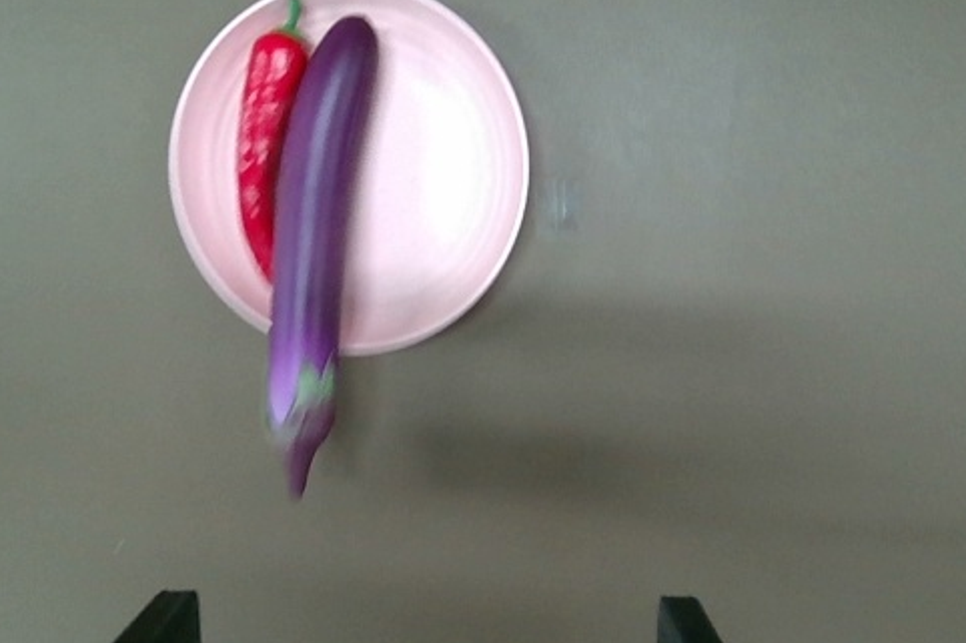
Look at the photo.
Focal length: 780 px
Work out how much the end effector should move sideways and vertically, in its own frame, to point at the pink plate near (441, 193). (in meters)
Left 0.012m; up 0.107m.
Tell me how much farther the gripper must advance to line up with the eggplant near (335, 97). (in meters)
0.244m.
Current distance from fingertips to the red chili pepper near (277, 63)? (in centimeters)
32.5cm.
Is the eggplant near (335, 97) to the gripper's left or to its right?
Left.
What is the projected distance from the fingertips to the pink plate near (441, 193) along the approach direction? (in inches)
10.9in.
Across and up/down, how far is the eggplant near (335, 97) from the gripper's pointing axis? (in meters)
Left 0.064m; up 0.153m.
